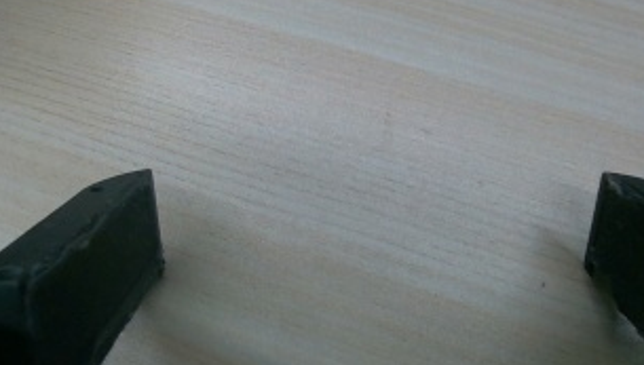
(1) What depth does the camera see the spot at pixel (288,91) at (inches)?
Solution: 4.7 in.
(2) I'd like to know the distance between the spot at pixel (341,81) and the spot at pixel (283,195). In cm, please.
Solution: 3.5 cm.
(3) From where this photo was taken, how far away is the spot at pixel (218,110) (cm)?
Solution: 11.7 cm.
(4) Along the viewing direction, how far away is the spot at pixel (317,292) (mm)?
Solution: 98 mm.
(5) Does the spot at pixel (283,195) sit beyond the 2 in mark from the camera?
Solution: Yes.
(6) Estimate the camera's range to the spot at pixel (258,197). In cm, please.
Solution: 10.7 cm.
